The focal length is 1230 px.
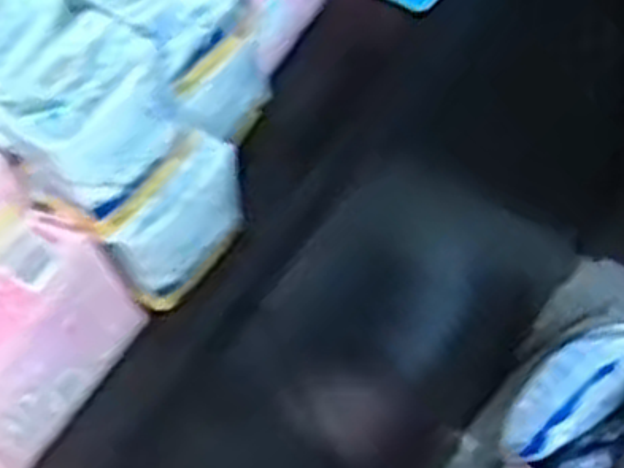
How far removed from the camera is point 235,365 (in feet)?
4.753

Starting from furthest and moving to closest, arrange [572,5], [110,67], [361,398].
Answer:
[361,398]
[572,5]
[110,67]

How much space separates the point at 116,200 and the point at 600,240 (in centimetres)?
89.9

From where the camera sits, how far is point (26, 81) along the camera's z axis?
0.634 m

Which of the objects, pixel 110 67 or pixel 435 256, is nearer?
pixel 110 67

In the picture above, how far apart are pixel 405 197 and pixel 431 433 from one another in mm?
276

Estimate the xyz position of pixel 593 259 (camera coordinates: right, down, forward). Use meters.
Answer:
(0.338, 0.031, 1.462)

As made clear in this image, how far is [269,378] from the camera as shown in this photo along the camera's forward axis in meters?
1.448

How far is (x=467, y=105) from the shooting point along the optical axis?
1.328 metres

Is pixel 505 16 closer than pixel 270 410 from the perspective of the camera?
Yes

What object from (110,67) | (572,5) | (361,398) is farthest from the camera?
(361,398)

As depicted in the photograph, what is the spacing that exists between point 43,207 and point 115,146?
0.074 meters

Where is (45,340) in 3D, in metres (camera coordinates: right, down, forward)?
(-0.142, 0.057, 0.671)

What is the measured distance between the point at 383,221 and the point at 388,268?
5.8 cm

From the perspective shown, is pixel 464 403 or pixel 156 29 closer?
pixel 156 29

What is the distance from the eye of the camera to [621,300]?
4.773ft

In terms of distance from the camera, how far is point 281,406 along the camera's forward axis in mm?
1456

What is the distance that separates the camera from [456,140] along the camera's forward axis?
1369 millimetres

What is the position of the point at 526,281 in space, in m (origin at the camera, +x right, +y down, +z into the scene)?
(0.264, 0.059, 1.500)

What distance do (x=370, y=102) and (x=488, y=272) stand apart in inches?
11.07

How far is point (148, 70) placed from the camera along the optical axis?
0.627 meters

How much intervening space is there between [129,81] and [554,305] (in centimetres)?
97.4

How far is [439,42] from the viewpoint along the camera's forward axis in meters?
1.271
